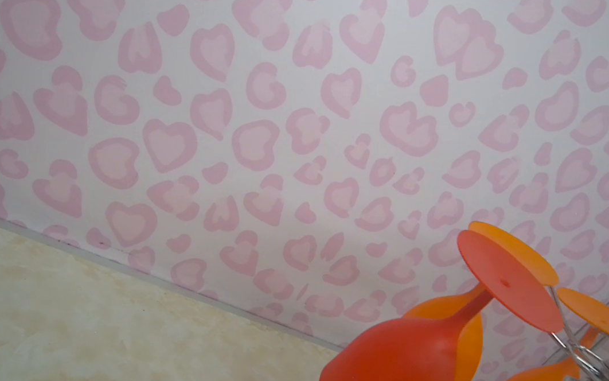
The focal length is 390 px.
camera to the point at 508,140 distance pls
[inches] From where the picture was taken, the point at 508,140 is about 25.1 inches away.
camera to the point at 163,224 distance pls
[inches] From where the picture was taken, the point at 163,224 is about 22.2 inches away.
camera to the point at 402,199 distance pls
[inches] From where the picture was taken, the point at 402,199 is about 25.2 inches away.
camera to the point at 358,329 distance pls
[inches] From where the picture was taken, the point at 358,329 is about 28.9 inches away.
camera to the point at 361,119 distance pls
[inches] From where the picture was taken, the point at 361,119 is about 22.4 inches away.
